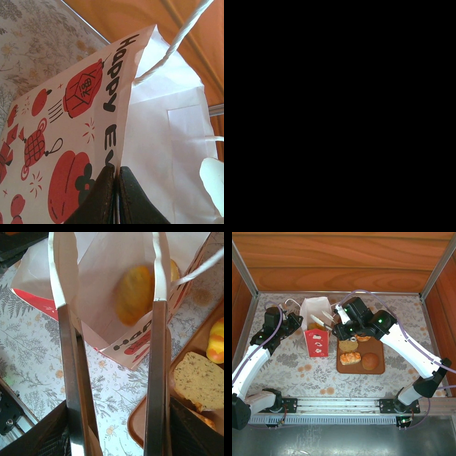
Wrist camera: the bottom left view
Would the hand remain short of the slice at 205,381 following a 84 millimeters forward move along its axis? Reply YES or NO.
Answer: YES
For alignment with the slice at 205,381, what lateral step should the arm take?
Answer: 159 millimeters right
